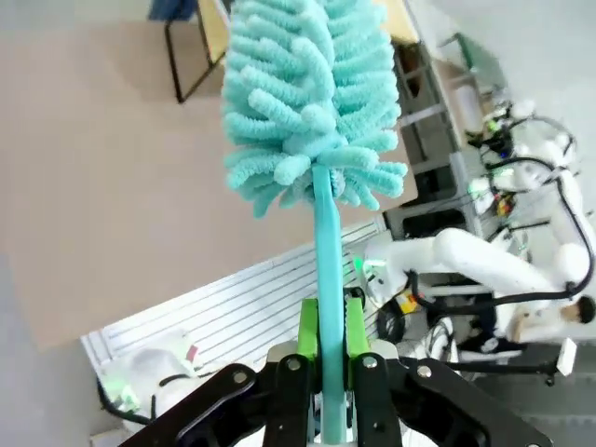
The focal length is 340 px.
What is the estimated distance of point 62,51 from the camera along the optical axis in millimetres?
477

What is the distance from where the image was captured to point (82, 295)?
48.1 cm

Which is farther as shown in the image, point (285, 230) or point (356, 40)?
point (285, 230)

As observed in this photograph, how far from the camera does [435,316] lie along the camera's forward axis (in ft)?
4.05

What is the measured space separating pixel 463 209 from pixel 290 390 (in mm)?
2081

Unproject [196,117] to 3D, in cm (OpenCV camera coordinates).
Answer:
(-21.7, -23.3, 66.2)

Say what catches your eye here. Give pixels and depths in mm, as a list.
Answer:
- teal fluffy duster (307, 93): 114 mm

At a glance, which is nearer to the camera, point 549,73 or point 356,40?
point 356,40

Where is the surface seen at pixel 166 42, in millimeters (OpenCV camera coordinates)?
(-293, -411, 626)

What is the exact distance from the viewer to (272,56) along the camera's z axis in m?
0.11

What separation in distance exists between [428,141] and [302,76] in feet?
10.80

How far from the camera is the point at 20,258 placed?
41.7 centimetres

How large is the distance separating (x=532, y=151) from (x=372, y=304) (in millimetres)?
745

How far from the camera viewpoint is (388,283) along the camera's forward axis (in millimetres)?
1092

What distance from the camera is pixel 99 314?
0.49m

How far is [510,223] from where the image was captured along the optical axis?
2202mm

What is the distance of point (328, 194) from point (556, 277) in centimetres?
79.9

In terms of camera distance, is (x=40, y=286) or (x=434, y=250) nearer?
(x=40, y=286)
